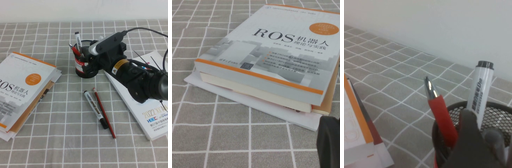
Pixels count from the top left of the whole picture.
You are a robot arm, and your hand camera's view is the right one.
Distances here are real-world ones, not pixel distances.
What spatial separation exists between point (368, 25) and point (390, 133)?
16.53 inches

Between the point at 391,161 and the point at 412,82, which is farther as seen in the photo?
the point at 412,82

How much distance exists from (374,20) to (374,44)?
0.286ft

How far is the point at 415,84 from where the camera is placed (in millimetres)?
401

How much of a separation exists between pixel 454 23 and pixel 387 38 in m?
0.215

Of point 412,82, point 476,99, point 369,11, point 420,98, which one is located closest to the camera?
point 476,99

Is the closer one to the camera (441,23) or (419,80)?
(419,80)

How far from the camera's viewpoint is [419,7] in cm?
49.8

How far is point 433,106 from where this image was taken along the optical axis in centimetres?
15.6

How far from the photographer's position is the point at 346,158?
0.700 ft

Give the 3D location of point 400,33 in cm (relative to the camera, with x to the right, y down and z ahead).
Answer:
(-7.3, -13.5, 56.3)

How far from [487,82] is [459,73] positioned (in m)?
0.277

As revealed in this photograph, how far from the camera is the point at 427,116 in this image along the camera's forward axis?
1.072 feet

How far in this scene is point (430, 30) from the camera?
0.509m

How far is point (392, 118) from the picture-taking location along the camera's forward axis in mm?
316

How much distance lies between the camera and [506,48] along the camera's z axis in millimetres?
433

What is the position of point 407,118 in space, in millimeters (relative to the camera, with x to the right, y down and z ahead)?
(-30, 52, 319)

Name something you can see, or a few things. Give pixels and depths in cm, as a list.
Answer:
- red pen (441,112): 15.7 cm
- white marker (479,92): 17.9 cm
